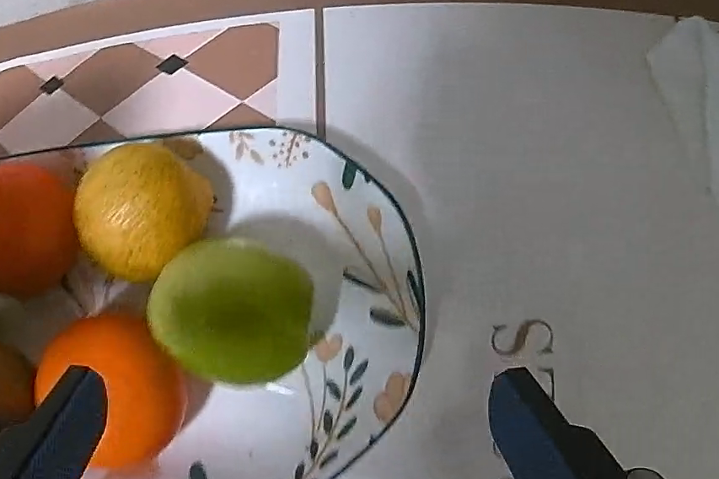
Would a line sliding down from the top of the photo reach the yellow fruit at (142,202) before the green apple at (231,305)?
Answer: yes
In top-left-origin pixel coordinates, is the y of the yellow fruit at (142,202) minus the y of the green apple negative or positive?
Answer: negative
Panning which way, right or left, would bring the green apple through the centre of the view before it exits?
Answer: left
